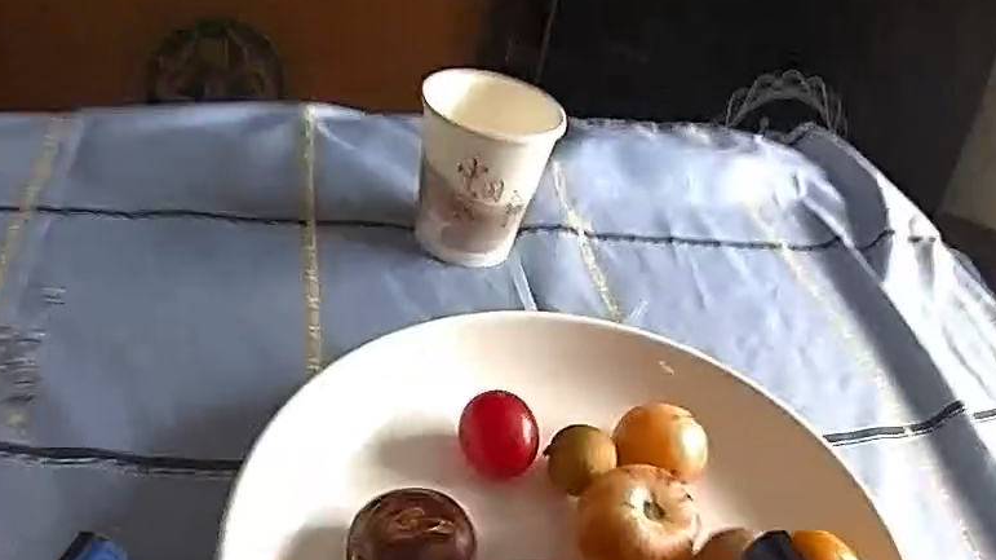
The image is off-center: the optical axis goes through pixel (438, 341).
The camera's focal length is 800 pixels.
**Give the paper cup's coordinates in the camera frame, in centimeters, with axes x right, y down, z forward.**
2.9, -9.6, 38.2

